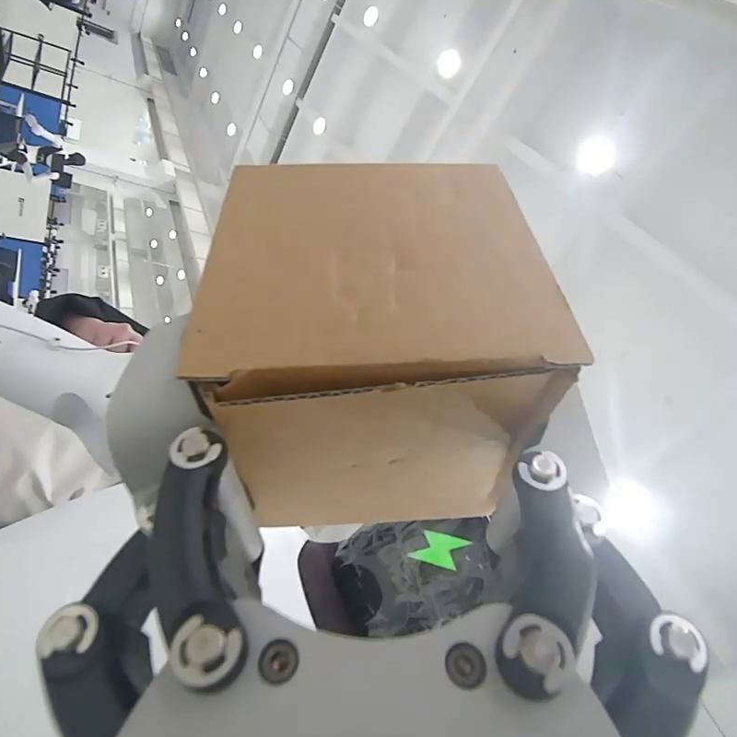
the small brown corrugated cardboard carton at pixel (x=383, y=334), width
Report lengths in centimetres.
around 8.0 centimetres
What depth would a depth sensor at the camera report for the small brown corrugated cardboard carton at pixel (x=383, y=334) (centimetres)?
around 8.7 centimetres
